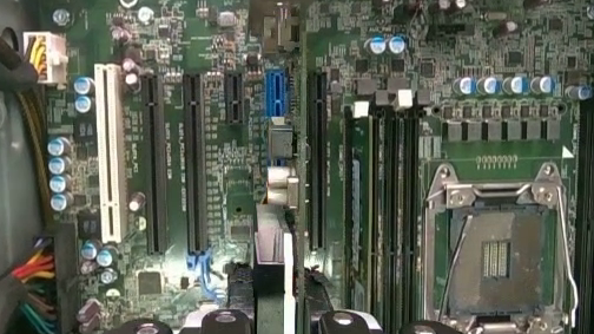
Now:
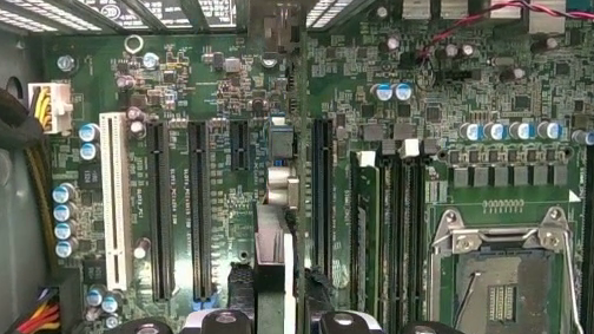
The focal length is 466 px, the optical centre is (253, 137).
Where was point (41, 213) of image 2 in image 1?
[36, 162]
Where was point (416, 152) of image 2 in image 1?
[410, 104]
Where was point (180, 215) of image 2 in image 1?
[175, 170]
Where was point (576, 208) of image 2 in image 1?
[570, 164]
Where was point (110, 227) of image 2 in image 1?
[104, 178]
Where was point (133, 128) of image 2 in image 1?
[128, 80]
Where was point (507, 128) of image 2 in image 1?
[500, 82]
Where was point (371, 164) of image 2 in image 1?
[365, 114]
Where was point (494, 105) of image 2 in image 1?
[487, 61]
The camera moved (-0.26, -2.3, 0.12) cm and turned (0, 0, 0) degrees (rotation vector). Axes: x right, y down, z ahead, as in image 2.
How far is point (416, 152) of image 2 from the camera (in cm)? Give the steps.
In image 1: (410, 104)
Lens distortion: small
Corrected for the turn = (410, 104) rotated by (0, 0, 0) degrees = (410, 104)
Shift in y = 104 - 152 = -48 px
Pixels from centre = 104 - 137 = -33 px
Depth = (focal length * move down - pixels from centre * move ahead) / shift = (466 * (-2.3) - (-33) * 0.12) / (-48) = (-1071.8 - (-3.96)) / (-48) = -1067.84 / (-48) = 22.2 cm
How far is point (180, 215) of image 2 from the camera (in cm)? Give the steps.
In image 1: (175, 170)
Lens distortion: small
Corrected for the turn = (175, 170) rotated by (0, 0, 0) degrees = (175, 170)
Shift in y = 170 - 215 = -45 px
Pixels from centre = 170 - 137 = 33 px
Depth = (focal length * move down - pixels from centre * move ahead) / shift = (466 * (-2.3) - 33 * 0.12) / (-45) = (-1071.8 - 3.96) / (-45) = -1075.76 / (-45) = 23.9 cm
